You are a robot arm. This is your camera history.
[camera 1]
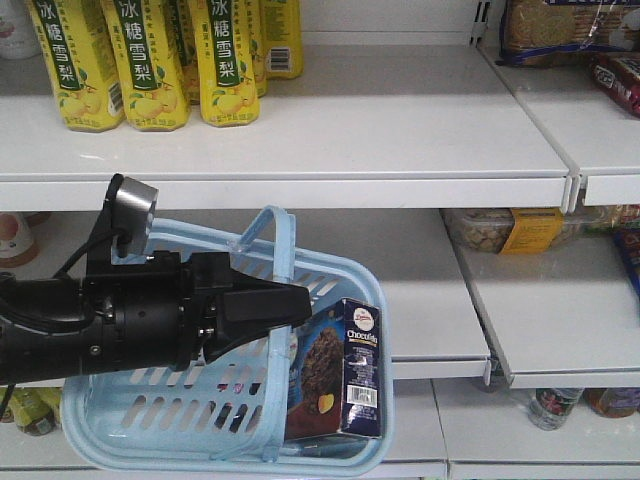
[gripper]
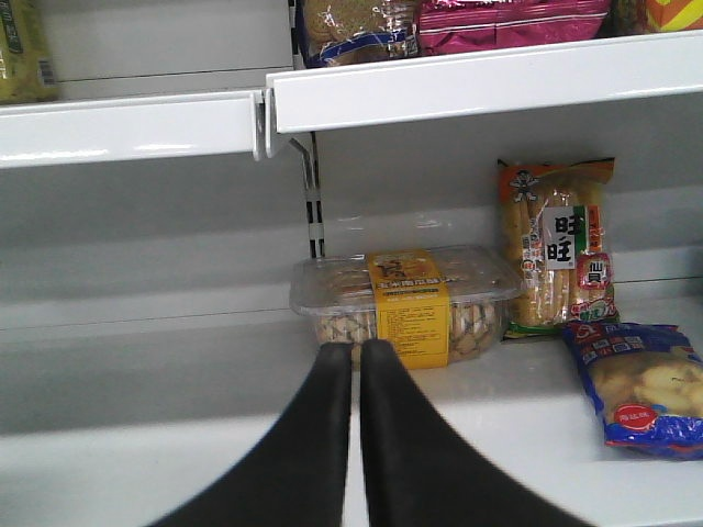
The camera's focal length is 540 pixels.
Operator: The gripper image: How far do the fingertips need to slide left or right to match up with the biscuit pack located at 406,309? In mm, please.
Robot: Roughly 59mm right for the biscuit pack located at 406,309.
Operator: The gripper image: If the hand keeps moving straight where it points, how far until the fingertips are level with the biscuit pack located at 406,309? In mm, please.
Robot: Close to 378mm.
